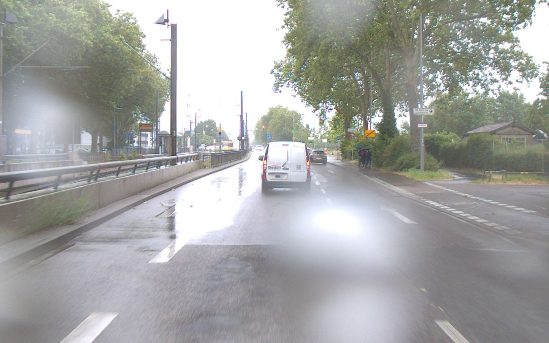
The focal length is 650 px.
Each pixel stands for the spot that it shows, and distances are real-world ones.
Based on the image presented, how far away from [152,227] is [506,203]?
10924 millimetres

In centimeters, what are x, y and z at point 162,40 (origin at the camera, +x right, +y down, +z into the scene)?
(-513, -573, 2963)

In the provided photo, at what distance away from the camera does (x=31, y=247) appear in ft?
29.5

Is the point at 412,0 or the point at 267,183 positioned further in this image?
the point at 412,0

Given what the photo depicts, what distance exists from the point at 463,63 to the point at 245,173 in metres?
30.8

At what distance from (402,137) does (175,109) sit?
746 inches

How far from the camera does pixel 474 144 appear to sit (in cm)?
4444

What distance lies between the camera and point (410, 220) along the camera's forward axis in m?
14.6

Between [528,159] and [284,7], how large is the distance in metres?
24.7

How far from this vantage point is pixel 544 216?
14796 millimetres

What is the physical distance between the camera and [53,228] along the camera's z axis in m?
11.1

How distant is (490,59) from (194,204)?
31554 millimetres

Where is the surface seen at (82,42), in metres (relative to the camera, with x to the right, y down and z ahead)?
(-16.97, -10.89, 57.15)

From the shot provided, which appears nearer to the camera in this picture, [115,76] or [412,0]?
[412,0]

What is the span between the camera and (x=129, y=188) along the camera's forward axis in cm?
1817

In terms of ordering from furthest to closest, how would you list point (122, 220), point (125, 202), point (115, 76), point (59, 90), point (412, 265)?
1. point (115, 76)
2. point (59, 90)
3. point (125, 202)
4. point (122, 220)
5. point (412, 265)

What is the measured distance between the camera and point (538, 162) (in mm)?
34166

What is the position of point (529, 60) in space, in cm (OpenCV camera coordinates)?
(1723, -712, 4312)

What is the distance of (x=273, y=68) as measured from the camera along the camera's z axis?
78674 mm

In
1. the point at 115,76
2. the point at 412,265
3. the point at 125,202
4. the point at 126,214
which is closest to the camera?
the point at 412,265

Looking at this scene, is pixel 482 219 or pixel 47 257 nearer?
pixel 47 257

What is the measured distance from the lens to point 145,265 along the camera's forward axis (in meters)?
8.39

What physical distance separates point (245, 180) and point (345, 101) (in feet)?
152
